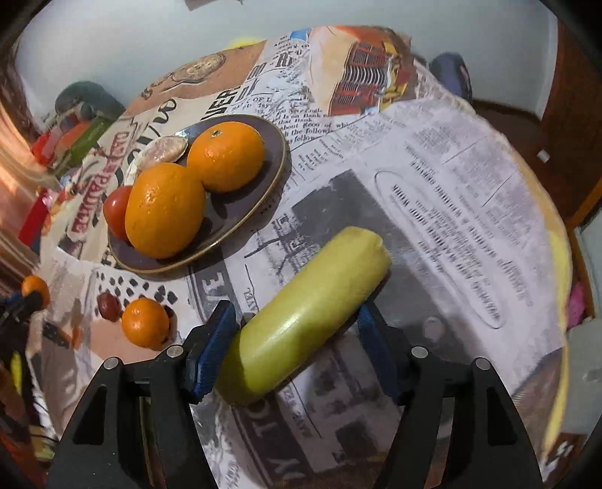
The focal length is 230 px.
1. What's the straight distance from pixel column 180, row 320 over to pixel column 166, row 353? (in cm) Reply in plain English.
Straight-line distance, pixel column 180, row 320 to pixel column 166, row 353: 7.4 cm.
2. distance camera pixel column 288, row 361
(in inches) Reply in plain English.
Pixel column 288, row 361 lies at roughly 3.8 in from the camera.
